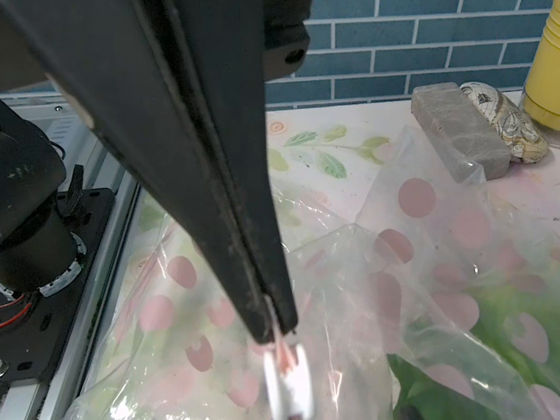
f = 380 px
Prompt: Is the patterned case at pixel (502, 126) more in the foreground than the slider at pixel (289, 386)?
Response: Nope.

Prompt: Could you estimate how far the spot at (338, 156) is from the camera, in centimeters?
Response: 48.3 centimeters.

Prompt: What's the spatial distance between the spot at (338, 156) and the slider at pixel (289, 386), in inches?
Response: 16.1 inches.

